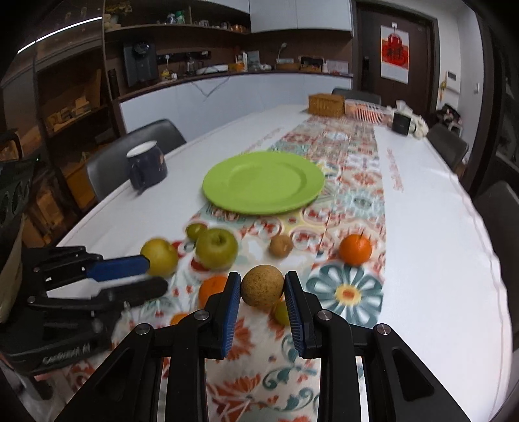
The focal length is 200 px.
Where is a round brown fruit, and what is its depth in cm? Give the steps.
Pixel: (261, 286)
Edges: (242, 279), (282, 293)
Size in the image = √((282 - 242)² + (293 - 279)²) = 42 px
Physical size ≈ 2.4 cm
Distance = focal length × physical size / size in the image = 200 × 2.4 / 42 = 11.4 cm
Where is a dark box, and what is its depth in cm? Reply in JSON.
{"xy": [401, 122], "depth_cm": 63.3}
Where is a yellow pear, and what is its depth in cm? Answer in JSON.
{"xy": [159, 256], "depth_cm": 19.9}
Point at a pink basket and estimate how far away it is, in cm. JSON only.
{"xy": [366, 110], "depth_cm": 73.0}
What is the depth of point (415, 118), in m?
0.66
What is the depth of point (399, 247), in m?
0.24
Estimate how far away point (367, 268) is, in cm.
21.7
